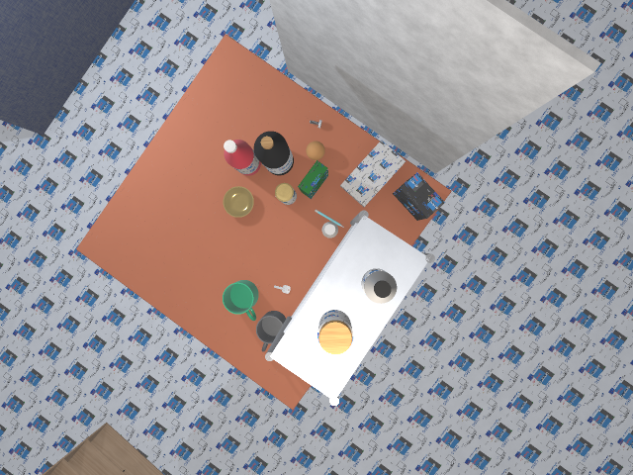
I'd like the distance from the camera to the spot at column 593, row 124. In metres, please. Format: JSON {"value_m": 2.51}
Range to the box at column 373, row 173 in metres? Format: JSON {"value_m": 1.56}
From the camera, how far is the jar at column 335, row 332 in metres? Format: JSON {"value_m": 0.94}
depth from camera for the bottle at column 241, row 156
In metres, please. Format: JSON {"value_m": 1.39}
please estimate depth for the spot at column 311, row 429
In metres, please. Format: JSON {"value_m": 2.54}
